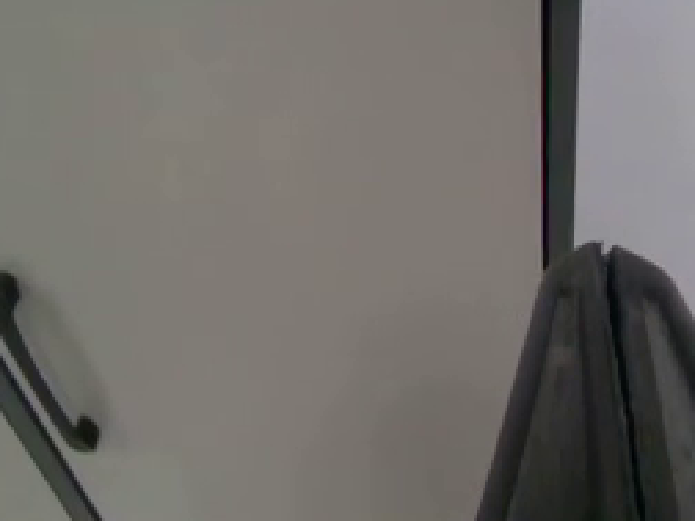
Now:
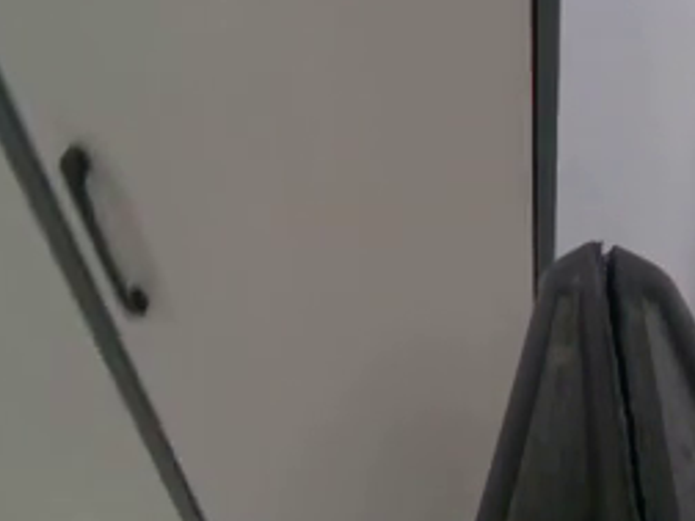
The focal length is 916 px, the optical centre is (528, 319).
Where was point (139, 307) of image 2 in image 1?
[87, 441]
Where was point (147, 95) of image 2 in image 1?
[81, 215]
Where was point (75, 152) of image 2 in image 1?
[1, 280]
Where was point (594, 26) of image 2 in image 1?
[604, 82]
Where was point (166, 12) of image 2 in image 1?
[98, 125]
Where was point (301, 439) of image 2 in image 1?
out of view
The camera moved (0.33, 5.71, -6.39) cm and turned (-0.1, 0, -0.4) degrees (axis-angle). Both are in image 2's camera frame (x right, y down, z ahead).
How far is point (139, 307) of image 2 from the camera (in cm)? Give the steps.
Same point in image 1: (87, 441)
Lens distortion: small
With the camera's turn undone = (87, 441) rotated by (0.1, 0, 0.4) degrees = (86, 436)
Parallax in y = 436 − 307 = 129 px
Pixels from centre = 436 − 319 = 117 px
Depth = (focal length × move down − pixels from centre × move ahead) ÷ parallax = (916 × 5.71 − 117 × (-6.39)) ÷ 129 = (5230.36 − (-747.63)) ÷ 129 = 5977.99 ÷ 129 = 46.3 cm
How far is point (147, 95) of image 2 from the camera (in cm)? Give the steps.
Same point in image 1: (81, 215)
Lens distortion: small
With the camera's turn undone = (81, 215) rotated by (0.1, 0, 0.4) degrees = (82, 210)
Parallax in y = 210 − 95 = 115 px
Pixels from centre = 210 − 319 = -109 px
Depth = (focal length × move down − pixels from centre × move ahead) ÷ parallax = (916 × 5.71 − (-109) × (-6.39)) ÷ 115 = (5230.36 − 696.51) ÷ 115 = 4533.85 ÷ 115 = 39.4 cm
